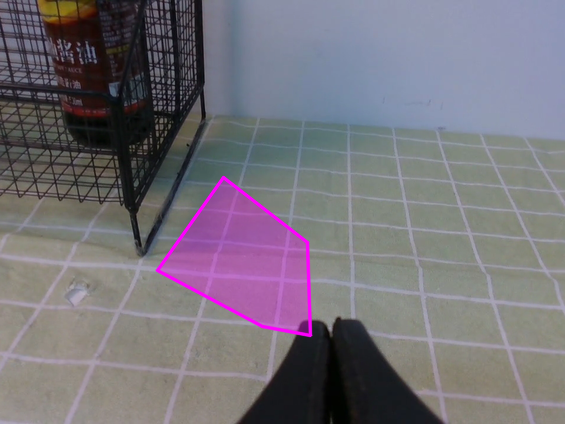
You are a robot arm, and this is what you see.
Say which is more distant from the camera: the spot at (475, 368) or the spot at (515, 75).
The spot at (515, 75)
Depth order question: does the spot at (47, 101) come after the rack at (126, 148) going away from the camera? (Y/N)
Y
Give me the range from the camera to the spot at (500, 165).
Roughly 20.9 in
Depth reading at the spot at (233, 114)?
Roughly 23.6 in
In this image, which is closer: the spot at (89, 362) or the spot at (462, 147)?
The spot at (89, 362)
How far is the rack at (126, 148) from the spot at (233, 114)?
Roughly 10.2 in
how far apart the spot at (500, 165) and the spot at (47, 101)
Roughly 18.4 in
